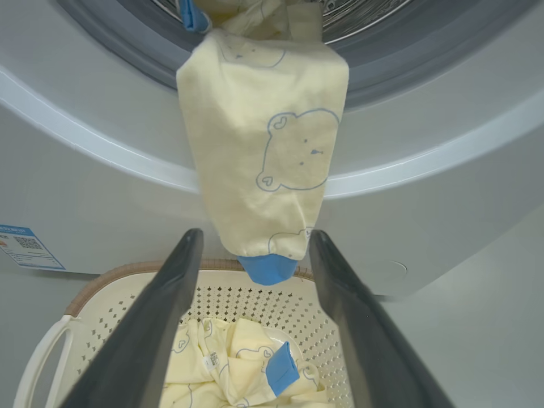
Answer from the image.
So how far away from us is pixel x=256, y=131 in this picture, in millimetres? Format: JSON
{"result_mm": 182}
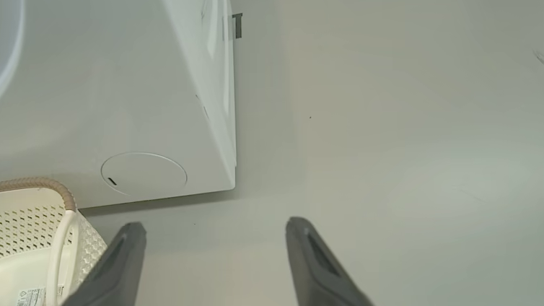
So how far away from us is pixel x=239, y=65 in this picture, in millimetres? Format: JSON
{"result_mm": 667}
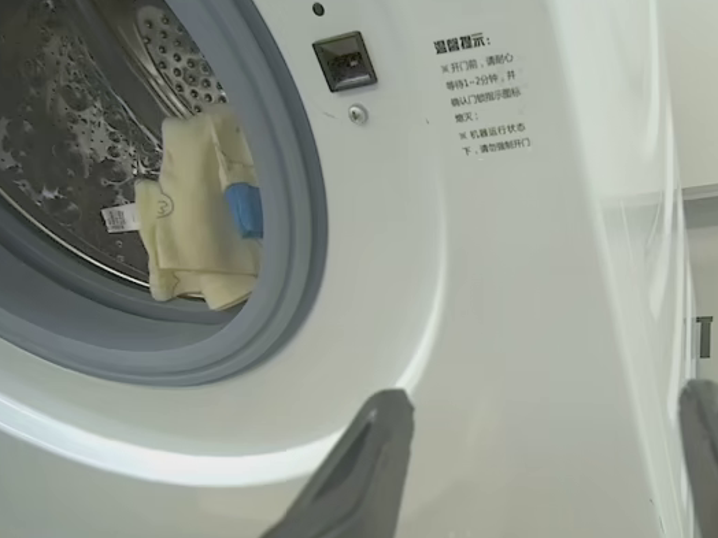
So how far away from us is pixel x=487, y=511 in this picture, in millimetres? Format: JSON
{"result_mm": 413}
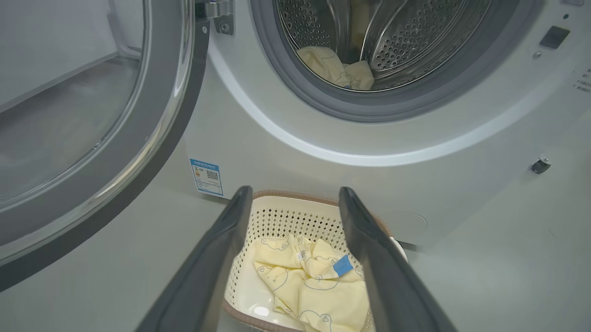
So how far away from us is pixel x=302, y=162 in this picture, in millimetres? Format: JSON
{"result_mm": 420}
